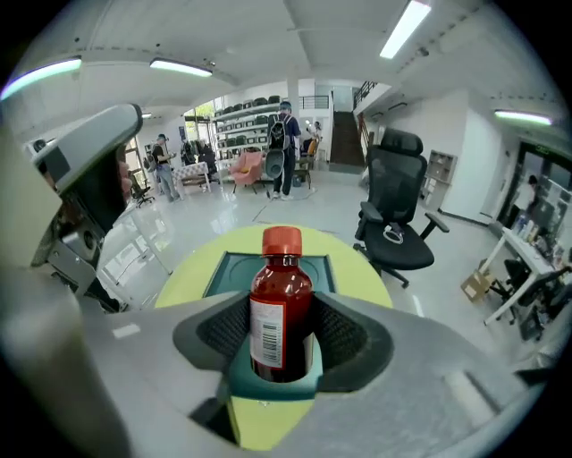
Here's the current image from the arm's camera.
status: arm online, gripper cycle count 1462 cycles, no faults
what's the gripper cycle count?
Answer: 1462 cycles
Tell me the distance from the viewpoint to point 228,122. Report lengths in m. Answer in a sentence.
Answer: Point 228,122 appears at a camera distance of 2.82m.
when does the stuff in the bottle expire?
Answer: I can't tell the expiry date from this photo.
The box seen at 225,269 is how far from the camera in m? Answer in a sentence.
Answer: In this image, the depth of the box seen at 225,269 is roughly 0.27m.
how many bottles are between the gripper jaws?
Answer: There is one bottle between the jaws.
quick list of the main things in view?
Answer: Bottle, green tray, round yellow-green table, office chair, pink chair, shelves, people, cardboard box, white desk
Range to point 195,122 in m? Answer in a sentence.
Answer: Seen from the camera, point 195,122 lies at a depth of 4.80m.
